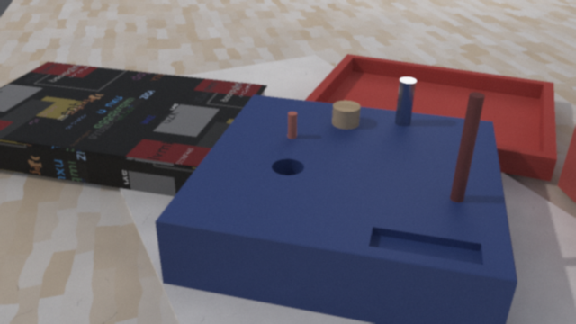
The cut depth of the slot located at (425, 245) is 4 mm.
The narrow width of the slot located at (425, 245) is 14 mm.
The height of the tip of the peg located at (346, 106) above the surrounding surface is 11 mm.
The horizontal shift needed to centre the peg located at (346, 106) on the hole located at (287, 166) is 62 mm.
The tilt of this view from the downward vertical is 60°.
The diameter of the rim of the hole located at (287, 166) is 17 mm.
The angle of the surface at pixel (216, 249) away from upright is 0°.
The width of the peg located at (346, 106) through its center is 16 mm.
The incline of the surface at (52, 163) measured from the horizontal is 90°.
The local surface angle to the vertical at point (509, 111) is 90°.
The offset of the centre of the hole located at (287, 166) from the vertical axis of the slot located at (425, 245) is 85 mm.
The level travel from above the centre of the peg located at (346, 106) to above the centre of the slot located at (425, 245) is 116 mm.
